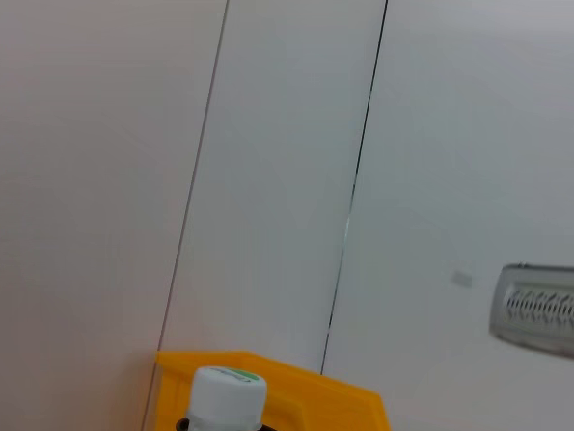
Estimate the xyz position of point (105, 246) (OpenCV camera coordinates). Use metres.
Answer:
(-0.164, 0.028, 0.533)

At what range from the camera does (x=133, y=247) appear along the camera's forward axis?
564 mm

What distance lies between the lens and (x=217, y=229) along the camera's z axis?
67.8 centimetres

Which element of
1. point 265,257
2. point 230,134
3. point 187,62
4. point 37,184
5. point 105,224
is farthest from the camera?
point 265,257

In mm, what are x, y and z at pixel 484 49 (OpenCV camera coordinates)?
(309, -260, 930)

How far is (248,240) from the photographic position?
2.416 feet

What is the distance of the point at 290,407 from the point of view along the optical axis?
1.571ft

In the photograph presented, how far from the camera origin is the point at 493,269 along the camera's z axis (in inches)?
34.41

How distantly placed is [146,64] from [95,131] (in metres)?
0.089

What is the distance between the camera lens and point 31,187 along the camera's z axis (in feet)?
1.508

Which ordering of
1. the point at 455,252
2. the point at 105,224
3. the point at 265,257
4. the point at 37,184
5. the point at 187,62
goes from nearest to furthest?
the point at 37,184 → the point at 105,224 → the point at 187,62 → the point at 265,257 → the point at 455,252

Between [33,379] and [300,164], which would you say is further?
[300,164]

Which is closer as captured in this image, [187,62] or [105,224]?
[105,224]

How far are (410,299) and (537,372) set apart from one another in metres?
0.201

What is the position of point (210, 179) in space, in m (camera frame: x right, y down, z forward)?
(-0.085, -0.040, 0.657)

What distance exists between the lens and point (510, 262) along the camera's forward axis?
0.864m

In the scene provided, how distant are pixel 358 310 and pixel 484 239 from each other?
0.225 meters

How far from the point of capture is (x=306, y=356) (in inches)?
35.82

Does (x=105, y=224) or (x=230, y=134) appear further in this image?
(x=230, y=134)

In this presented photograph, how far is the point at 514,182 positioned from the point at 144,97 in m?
0.576

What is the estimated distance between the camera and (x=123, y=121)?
1.751 feet

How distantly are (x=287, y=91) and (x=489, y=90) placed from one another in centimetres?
34.4

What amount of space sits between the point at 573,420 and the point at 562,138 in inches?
15.44
